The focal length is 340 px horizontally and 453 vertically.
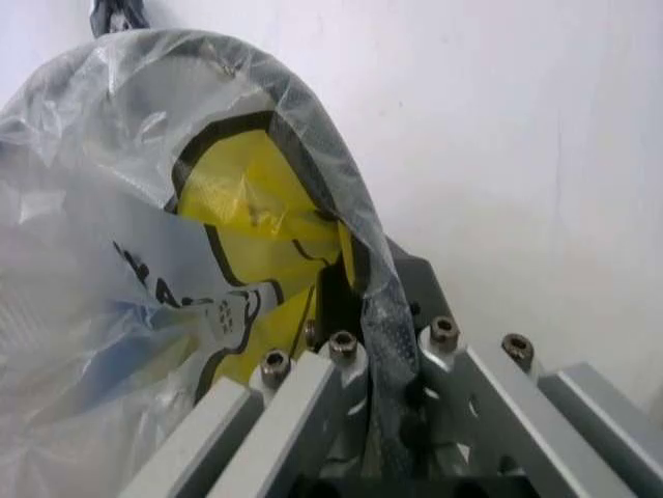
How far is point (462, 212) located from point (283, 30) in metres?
0.234

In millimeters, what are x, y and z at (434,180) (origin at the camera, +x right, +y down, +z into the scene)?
(110, -56, 350)

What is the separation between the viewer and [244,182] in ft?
0.435

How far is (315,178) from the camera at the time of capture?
11.4cm

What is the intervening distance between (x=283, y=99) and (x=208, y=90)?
0.033 metres

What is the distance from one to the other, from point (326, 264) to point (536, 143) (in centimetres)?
29.8

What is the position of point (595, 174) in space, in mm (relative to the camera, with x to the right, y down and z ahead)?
(262, -57, 328)

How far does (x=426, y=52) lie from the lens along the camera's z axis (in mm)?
331

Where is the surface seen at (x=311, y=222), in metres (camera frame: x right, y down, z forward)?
(-0.007, -0.008, 0.131)

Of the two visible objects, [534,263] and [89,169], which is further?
[534,263]

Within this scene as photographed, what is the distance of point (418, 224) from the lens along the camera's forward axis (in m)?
0.359

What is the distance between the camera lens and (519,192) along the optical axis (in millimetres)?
341

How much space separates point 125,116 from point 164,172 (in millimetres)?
25

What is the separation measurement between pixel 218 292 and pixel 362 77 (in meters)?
0.255

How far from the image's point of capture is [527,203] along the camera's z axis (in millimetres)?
342

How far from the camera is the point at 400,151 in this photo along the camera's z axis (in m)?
0.352

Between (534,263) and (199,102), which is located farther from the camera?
(534,263)

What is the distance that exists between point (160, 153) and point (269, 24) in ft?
0.843

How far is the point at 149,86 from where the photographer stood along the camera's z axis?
5.36 inches

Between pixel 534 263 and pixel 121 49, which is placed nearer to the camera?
pixel 121 49

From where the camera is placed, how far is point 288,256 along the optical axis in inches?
5.44
